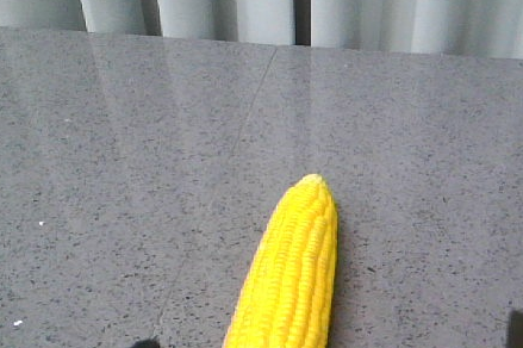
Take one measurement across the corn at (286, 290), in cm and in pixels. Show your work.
Actual size: about 4.7 cm
Opposite edges: (246, 280), (330, 301)
Apparent size = sqrt((330 - 246)^2 + (301 - 280)^2) = 87 px
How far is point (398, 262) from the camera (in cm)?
38.9
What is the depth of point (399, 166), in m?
0.481
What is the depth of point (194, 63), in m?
0.625
